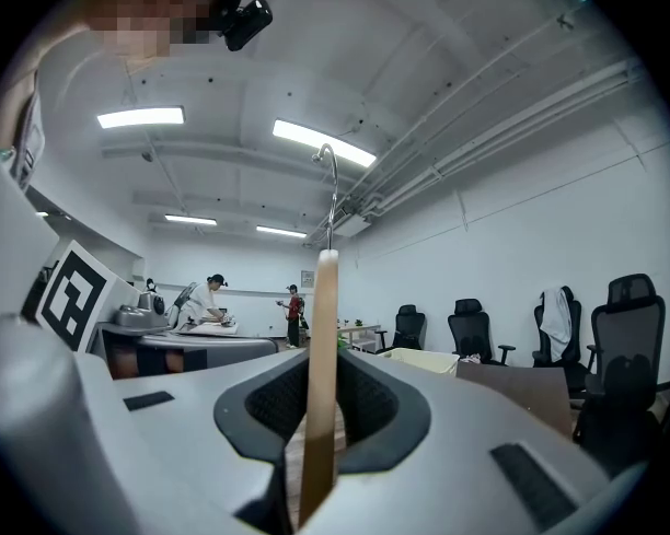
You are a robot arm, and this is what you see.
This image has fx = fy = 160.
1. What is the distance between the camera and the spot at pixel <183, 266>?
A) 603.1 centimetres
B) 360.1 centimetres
B)
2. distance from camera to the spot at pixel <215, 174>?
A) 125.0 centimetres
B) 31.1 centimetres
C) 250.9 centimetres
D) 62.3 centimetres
C)
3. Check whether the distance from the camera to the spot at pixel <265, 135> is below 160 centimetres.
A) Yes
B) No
B)
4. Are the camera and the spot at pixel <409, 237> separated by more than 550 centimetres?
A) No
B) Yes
A)
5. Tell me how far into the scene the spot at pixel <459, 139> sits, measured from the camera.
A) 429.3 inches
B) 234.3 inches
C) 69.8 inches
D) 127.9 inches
C)
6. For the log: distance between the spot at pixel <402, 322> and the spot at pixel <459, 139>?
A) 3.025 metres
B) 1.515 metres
A)
